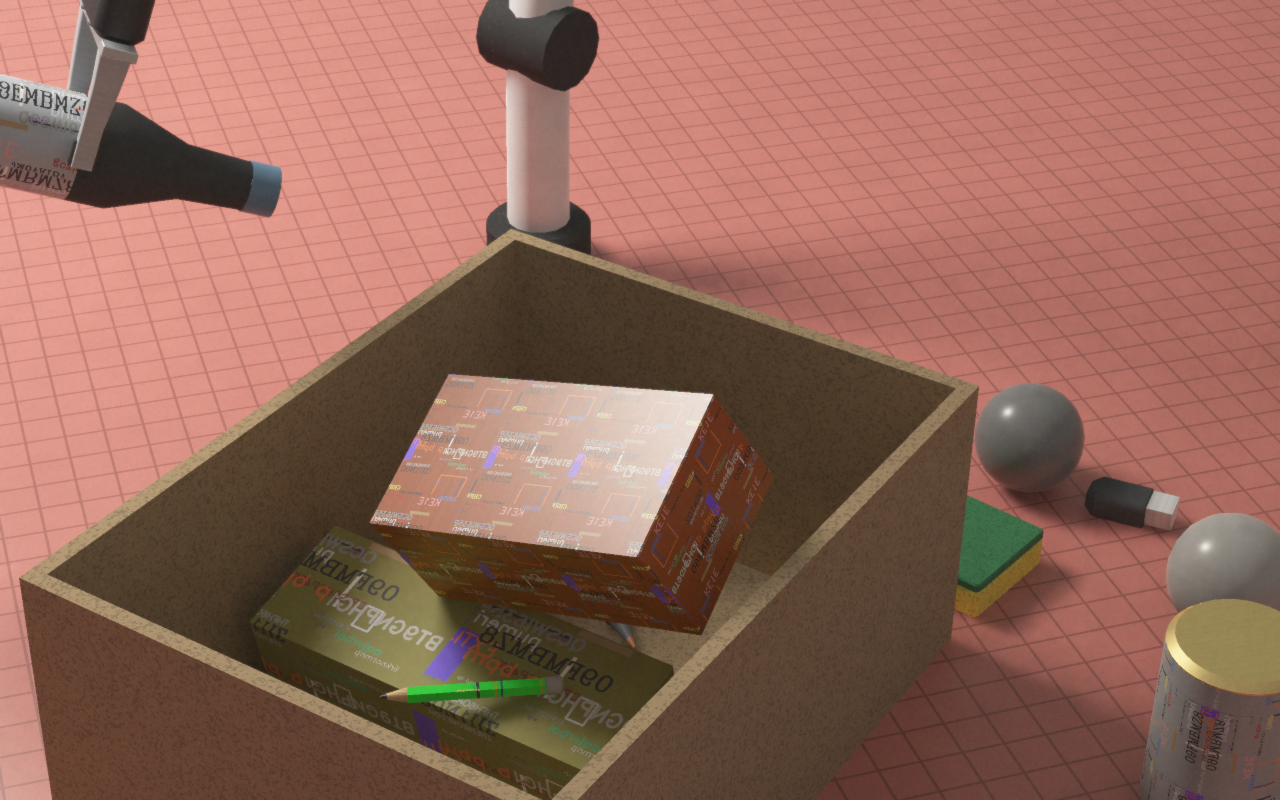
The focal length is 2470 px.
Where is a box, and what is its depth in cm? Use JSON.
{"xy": [576, 500], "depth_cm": 116.9}
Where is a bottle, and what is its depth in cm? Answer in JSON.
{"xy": [122, 157], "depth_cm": 135.3}
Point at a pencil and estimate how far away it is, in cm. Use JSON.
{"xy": [478, 690], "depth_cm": 121.0}
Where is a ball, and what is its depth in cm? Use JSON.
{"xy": [1225, 562], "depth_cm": 135.7}
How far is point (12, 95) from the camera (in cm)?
133.3
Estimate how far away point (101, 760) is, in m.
1.183
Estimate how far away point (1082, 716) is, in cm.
134.1
